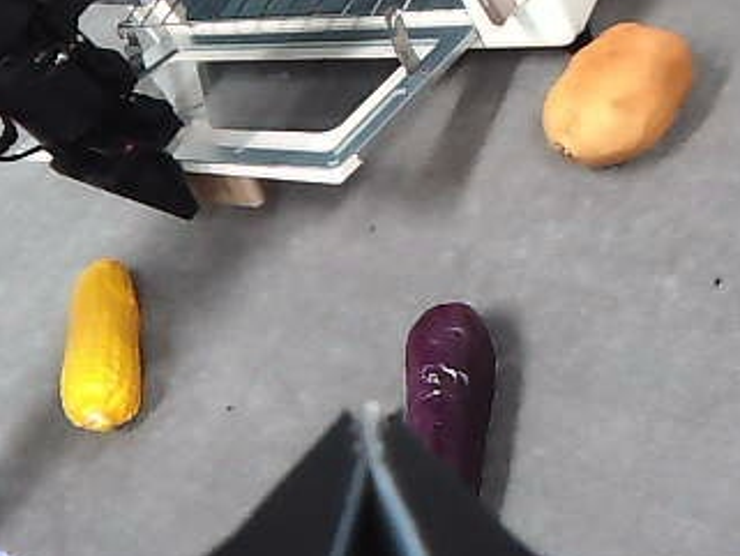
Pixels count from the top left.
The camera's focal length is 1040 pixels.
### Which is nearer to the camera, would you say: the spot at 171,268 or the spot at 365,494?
spot at 365,494

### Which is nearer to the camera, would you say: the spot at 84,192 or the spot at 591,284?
spot at 591,284

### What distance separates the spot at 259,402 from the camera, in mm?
594

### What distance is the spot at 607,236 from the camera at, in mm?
548

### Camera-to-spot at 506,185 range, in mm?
603

